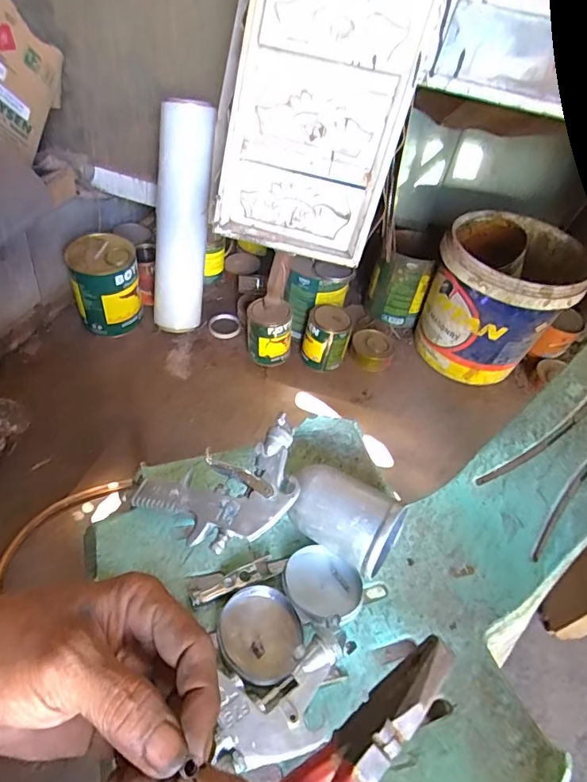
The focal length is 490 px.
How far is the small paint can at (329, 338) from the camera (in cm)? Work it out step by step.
Edge pixels: (336, 306), (317, 371)
Actual span ≈ 16.4 cm
Span in the image = √((336 − 317)² + (371 − 306)²) = 68 px
Depth = focal length × actual span / span in the image = 490 × 16.4 / 68 = 118.2 cm
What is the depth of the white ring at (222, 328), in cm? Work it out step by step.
Edge pixels: (207, 326), (241, 326)
Actual span ≈ 9.0 cm
Span in the image = 241 − 207 = 34 px
Depth = focal length × actual span / span in the image = 490 × 9.0 / 34 = 129.7 cm
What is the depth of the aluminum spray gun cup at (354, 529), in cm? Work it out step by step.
Edge pixels: (295, 477), (397, 536)
Actual span ≈ 12.0 cm
Span in the image = √((397 − 295)² + (536 − 477)²) = 118 px
Depth = focal length × actual span / span in the image = 490 × 12.0 / 118 = 49.8 cm
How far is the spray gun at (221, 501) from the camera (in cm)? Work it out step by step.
Edge pixels: (130, 504), (293, 434)
Actual span ≈ 17.9 cm
Span in the image = √((293 − 130)² + (504 − 434)²) = 177 px
Depth = focal length × actual span / span in the image = 490 × 17.9 / 177 = 49.6 cm
